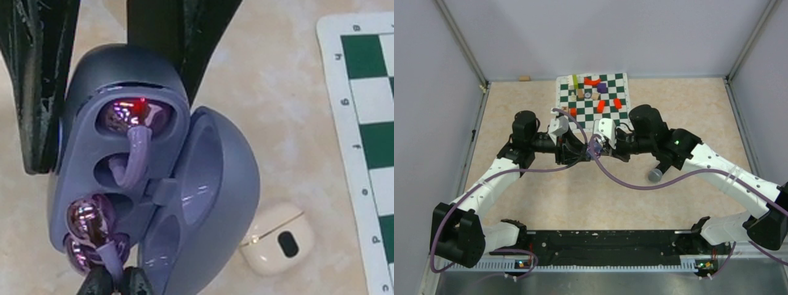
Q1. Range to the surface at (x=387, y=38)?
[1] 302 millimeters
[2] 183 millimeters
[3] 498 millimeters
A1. 3

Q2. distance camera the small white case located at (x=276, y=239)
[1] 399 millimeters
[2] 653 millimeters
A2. 1

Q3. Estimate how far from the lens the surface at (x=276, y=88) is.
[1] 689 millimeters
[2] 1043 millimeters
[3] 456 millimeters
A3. 3

